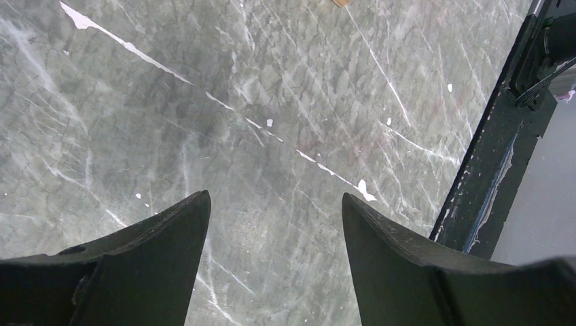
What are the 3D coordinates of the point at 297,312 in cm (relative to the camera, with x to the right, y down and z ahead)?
(1.1, 15.4, 30.3)

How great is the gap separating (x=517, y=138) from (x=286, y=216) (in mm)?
369

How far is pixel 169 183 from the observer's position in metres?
0.244

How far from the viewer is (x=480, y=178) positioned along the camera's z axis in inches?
15.71

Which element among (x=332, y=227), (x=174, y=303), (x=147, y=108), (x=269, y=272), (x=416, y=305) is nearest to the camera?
(x=416, y=305)

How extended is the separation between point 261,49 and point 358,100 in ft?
0.378

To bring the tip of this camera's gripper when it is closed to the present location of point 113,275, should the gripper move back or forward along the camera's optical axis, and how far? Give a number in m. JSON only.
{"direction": "back", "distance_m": 0.082}

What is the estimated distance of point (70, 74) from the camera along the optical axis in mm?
211

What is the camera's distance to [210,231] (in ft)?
0.855

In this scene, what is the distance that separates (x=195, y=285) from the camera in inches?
10.19

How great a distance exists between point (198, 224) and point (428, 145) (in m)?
0.316

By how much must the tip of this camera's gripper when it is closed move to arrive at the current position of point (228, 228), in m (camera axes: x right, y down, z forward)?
(-0.047, 0.041, 0.118)

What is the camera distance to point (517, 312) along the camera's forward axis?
1.60 inches

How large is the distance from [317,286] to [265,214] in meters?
0.102

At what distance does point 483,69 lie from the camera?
0.386 metres

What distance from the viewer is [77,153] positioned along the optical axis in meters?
0.217

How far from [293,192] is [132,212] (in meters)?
0.143

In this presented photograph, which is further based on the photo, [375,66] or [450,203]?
[450,203]

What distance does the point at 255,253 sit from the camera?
0.279 metres

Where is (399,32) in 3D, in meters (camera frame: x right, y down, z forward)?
(0.125, -0.149, 0.326)

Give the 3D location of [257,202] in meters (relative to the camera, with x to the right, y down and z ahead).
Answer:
(-0.028, 0.035, 0.276)

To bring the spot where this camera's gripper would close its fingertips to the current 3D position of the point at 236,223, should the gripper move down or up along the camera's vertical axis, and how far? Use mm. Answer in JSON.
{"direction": "down", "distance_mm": 37}

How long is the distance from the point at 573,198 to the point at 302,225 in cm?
51.7

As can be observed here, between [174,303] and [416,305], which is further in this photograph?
[174,303]

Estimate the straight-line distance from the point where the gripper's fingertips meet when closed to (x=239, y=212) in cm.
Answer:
12.9

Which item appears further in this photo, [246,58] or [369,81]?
[369,81]

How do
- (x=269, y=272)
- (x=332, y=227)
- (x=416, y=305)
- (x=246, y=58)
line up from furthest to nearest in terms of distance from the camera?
1. (x=332, y=227)
2. (x=269, y=272)
3. (x=246, y=58)
4. (x=416, y=305)
